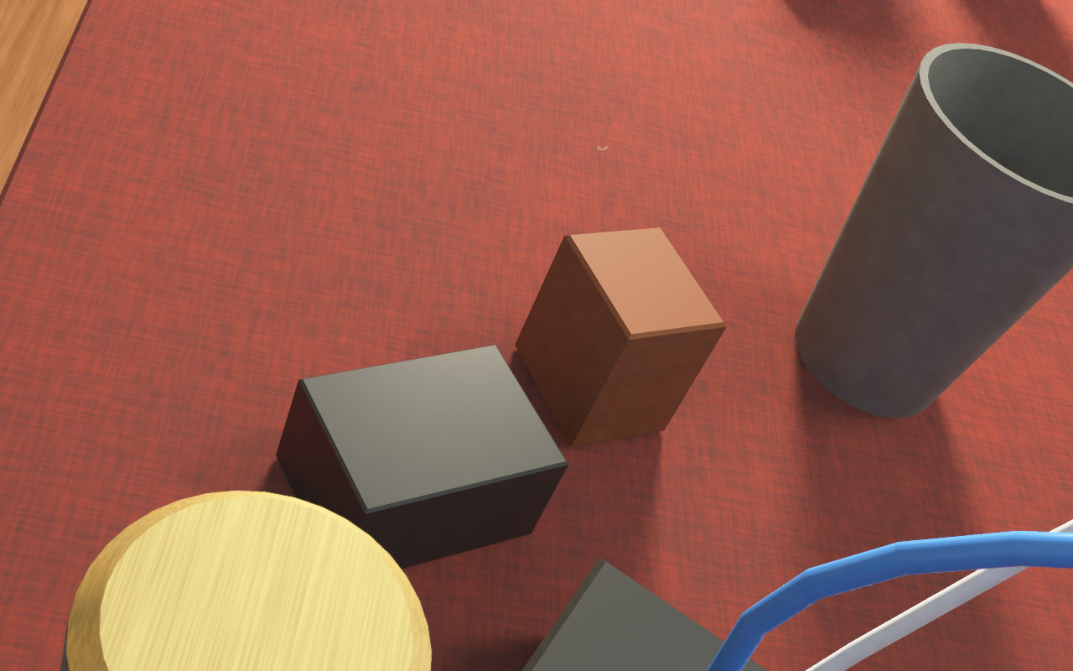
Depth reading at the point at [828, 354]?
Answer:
0.478 metres
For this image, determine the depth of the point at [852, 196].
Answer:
0.579 metres
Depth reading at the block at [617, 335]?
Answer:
0.395 metres
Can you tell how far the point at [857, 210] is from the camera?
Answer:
0.457 metres
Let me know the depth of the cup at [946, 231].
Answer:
0.421 metres
